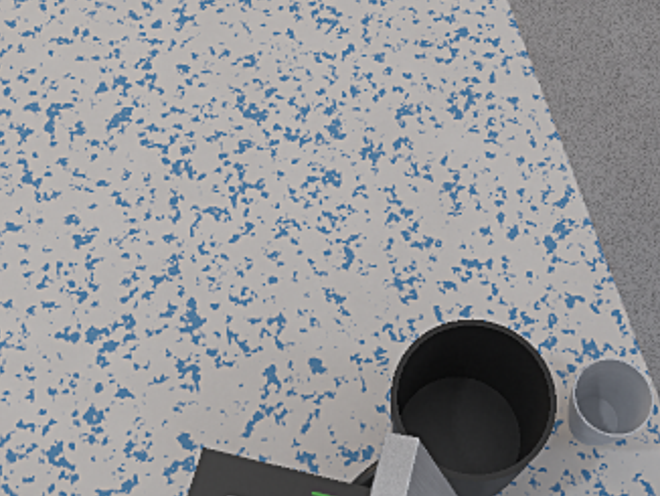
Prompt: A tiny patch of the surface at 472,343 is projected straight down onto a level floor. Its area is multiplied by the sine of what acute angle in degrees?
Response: ~2°

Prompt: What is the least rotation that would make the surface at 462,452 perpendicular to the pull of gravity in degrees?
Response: ~0°

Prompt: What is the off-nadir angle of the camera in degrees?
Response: ~25°

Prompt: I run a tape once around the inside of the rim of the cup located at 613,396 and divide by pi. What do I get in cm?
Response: ~4 cm

